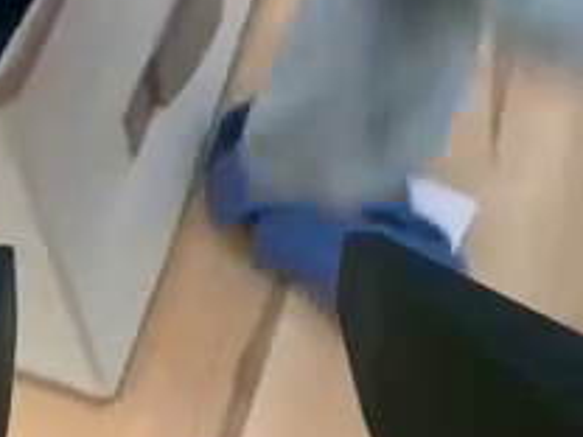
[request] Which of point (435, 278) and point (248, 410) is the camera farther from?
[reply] point (248, 410)
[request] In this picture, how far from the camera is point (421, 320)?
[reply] 90 millimetres
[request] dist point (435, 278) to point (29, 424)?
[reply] 324 millimetres
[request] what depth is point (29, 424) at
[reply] 385 millimetres
